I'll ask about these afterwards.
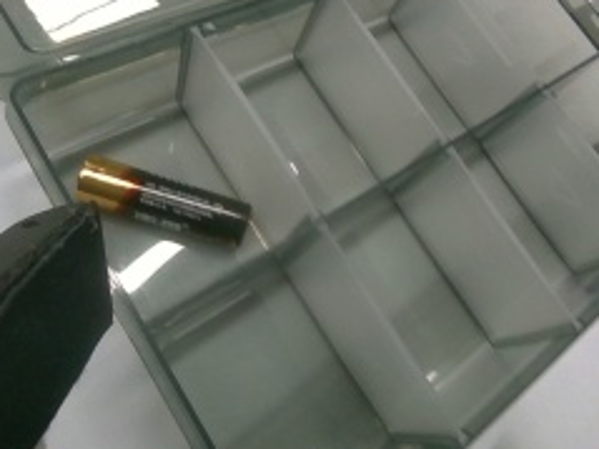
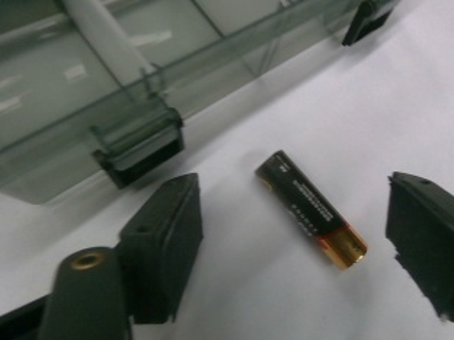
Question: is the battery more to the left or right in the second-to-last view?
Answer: Left

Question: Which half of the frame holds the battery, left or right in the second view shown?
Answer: Right

